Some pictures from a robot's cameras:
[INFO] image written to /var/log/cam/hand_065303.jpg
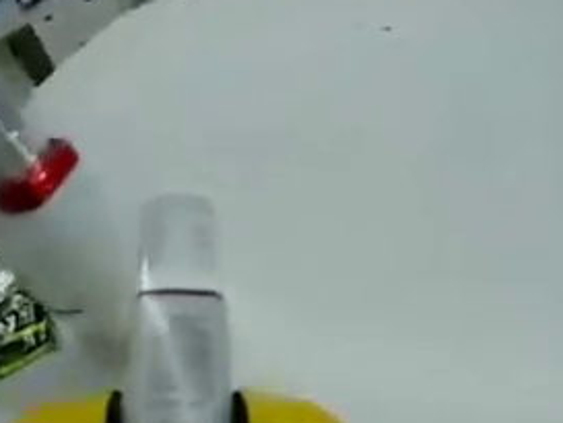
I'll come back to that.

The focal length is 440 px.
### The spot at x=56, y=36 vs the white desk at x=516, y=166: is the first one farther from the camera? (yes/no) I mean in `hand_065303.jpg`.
Yes

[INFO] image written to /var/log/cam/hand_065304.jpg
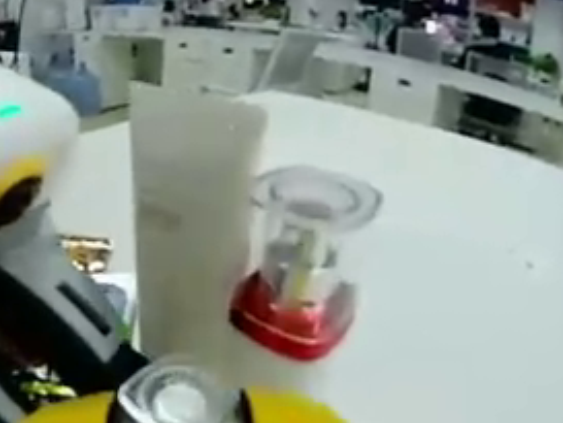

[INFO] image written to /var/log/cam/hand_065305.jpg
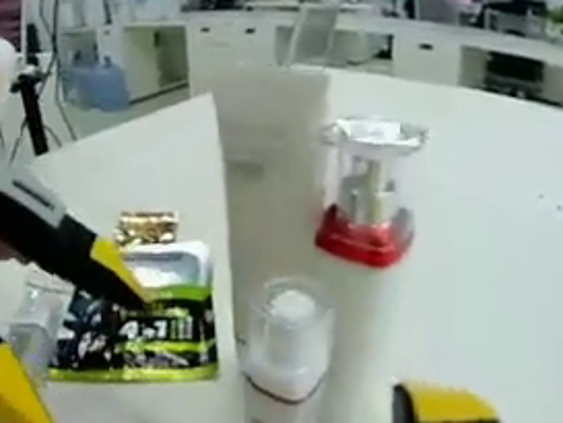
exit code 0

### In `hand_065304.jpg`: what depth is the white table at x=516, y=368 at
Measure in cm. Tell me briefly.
Around 29.5 centimetres.

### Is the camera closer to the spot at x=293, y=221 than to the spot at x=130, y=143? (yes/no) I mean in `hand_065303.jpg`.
Yes

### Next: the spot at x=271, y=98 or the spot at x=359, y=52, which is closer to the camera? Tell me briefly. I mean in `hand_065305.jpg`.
The closer one is the spot at x=271, y=98.

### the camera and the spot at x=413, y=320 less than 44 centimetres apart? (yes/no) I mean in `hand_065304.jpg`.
Yes

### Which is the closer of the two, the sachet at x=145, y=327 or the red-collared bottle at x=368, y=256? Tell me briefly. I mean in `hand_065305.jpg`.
The red-collared bottle is in front.

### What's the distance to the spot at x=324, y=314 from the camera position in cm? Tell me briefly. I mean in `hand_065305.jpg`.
Its depth is about 15.5 centimetres.

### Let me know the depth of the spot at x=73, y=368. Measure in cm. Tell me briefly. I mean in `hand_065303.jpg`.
Depth: 23.4 centimetres.

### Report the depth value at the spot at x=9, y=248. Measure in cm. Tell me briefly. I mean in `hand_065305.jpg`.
18.5 centimetres, roughly.

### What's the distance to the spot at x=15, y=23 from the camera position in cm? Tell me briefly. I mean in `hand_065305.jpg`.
The spot at x=15, y=23 sits about 56.5 centimetres away.

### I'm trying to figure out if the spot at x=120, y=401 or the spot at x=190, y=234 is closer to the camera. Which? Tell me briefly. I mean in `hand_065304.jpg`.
The spot at x=120, y=401.

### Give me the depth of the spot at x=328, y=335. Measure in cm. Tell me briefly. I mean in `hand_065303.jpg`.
Roughly 21.1 centimetres from the viewpoint.

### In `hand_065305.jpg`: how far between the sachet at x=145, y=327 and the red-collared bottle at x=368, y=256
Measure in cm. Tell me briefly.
18.9 centimetres

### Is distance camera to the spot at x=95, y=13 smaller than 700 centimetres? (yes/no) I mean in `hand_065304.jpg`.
Yes

